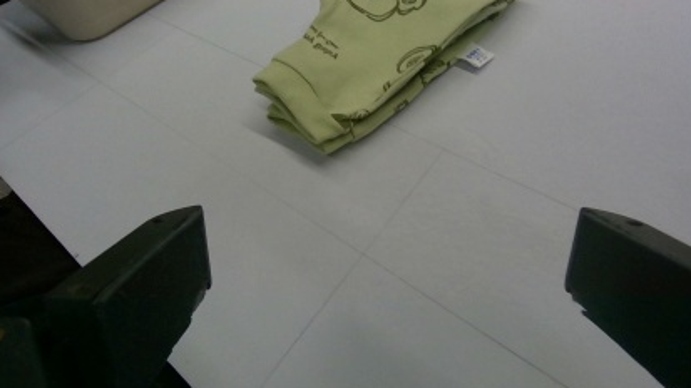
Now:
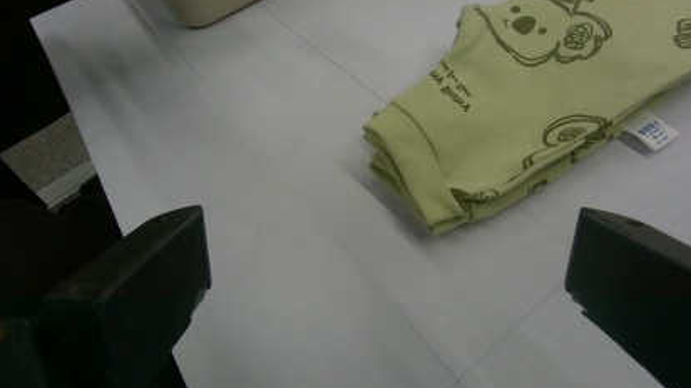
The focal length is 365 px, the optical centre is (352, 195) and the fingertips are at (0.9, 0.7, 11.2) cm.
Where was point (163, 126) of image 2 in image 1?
[71, 128]
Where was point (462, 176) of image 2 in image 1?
[340, 105]
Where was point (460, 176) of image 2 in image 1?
[338, 105]
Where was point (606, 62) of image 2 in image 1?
[432, 8]
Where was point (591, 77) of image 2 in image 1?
[423, 21]
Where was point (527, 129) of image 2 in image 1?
[385, 65]
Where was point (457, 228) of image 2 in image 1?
[344, 147]
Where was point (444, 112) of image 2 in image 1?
[318, 61]
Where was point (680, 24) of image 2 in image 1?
out of view
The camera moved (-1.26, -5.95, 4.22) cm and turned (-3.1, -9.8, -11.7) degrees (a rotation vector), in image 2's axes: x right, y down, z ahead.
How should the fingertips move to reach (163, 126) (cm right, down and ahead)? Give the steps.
In image 1: (71, 128)
Lens distortion: small
Without the rotation = (71, 128) rotated by (3.1, 9.8, 11.7) degrees = (175, 70)
Parallax in y = 70 − 126 = -56 px
Pixels from centre = 70 − 195 = -125 px
Depth = (focal length × move down − pixels from centre × move ahead) ÷ parallax = (365 × (-5.95) − (-125) × 4.22) ÷ (-56) = (-2171.75 − (-527.5)) ÷ (-56) = -1644.25 ÷ (-56) = 29.4 cm
Right of the camera = (x − centre x) × depth ÷ focal length = (163 − 352) × 29.4 ÷ 365 = -15.2 cm
Down from the camera = (y − centre y) × depth ÷ focal length = (126 − 195) × 29.4 ÷ 365 = -5.6 cm
From the fingertips = (right, down, depth) − fingertips = (-15.2, -5.6, 29.4) − (0.9, 0.7, 11.2) = (-16.1, -6.3, 18.2) cm
Between the fingers? no
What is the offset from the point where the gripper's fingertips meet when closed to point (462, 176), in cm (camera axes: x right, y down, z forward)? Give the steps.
In image 1: (340, 105)
Lens distortion: small
Without the rotation = (340, 105) rotated by (3.1, 9.8, 11.7) degrees = (424, 88)
Parallax in y = 88 − 176 = -88 px
Pixels from centre = 88 − 195 = -107 px
Depth = (focal length × move down − pixels from centre × move ahead) ÷ parallax = (365 × (-5.95) − (-107) × 4.22) ÷ (-88) = (-2171.75 − (-451.54)) ÷ (-88) = -1720.21 ÷ (-88) = 19.5 cm
Right of the camera = (x − centre x) × depth ÷ focal length = (462 − 352) × 19.5 ÷ 365 = 5.9 cm
Down from the camera = (y − centre y) × depth ÷ focal length = (176 − 195) × 19.5 ÷ 365 = -1.0 cm
From the fingertips = (right, down, depth) − fingertips = (5.9, -1.0, 19.5) − (0.9, 0.7, 11.2) = (5.0, -1.7, 8.3) cm
Between the fingers? no
